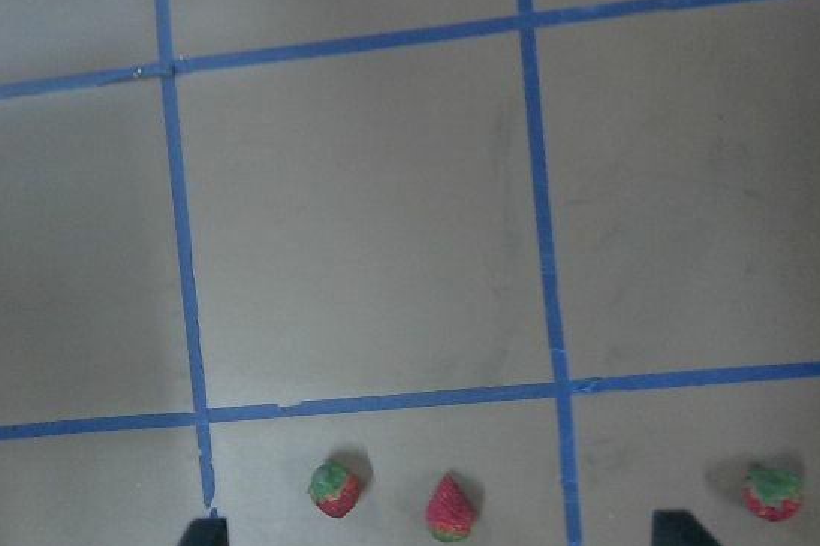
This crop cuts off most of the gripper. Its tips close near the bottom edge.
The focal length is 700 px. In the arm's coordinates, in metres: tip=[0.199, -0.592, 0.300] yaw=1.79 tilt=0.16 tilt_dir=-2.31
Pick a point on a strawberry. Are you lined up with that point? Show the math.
Strawberry: pixel (772, 494)
Where the gripper would land: (449, 377)
Error right in the image ≈ 0.194 m
Error up in the image ≈ -0.070 m
Image right, in the arm's axes = (cos(yaw), sin(yaw)) = (cos(1.79), sin(1.79)) = (-0.217, 0.976)
Image up, in the arm's axes = (-sin(yaw), cos(yaw)) = (-0.976, -0.217)
Move = error right × image right + error up × image up = 0.194 × (-0.217, 0.976) + (-0.070) × (-0.976, -0.217) = (0.026, 0.205) m
Target = tip + move = (0.199, -0.592) + (0.026, 0.205) = (0.225, -0.387) m
Distance to move = √(0.026² + 0.205²) = 0.207 m
Lined up (within 0.02 m)? 0.207 ≥ 0.02, so no
